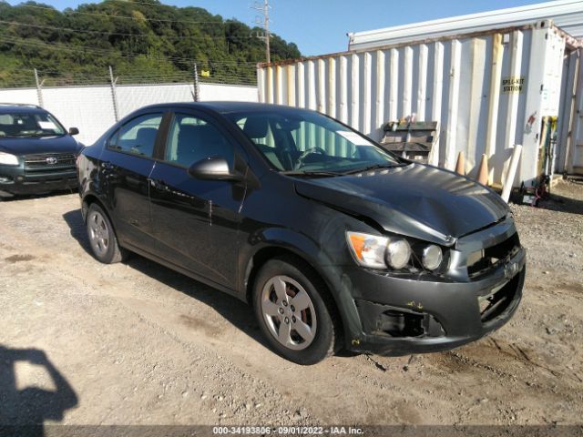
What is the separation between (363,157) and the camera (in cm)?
382

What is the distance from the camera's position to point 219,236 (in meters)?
3.34

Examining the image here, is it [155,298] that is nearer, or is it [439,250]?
[439,250]

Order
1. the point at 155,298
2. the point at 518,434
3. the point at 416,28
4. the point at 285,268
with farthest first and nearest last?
the point at 416,28 → the point at 155,298 → the point at 285,268 → the point at 518,434

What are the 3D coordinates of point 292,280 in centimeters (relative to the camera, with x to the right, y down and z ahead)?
(1, 39, 289)

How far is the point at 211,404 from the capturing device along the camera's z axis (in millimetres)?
2695

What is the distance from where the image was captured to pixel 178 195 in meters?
3.65

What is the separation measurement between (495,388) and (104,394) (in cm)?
237

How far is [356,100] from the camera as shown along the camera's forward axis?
8898mm

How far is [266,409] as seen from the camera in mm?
2652

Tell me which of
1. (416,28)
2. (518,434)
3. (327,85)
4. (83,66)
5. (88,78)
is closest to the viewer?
(518,434)

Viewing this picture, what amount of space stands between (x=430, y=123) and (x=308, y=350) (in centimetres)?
611

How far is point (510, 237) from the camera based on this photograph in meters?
3.04

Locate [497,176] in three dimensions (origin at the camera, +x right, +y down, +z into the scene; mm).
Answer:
(3373, -692, 7527)

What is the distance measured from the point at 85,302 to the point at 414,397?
2.90 metres

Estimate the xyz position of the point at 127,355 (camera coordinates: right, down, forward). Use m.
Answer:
(-1.14, 0.96, 3.21)

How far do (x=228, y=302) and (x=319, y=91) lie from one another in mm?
6402

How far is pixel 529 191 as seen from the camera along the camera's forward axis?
23.8 ft

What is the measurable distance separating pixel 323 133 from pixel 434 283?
187cm

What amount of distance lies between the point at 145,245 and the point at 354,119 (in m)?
5.87

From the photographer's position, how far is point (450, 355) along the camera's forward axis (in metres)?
3.14

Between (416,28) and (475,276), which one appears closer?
(475,276)

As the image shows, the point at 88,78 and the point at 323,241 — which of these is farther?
the point at 88,78
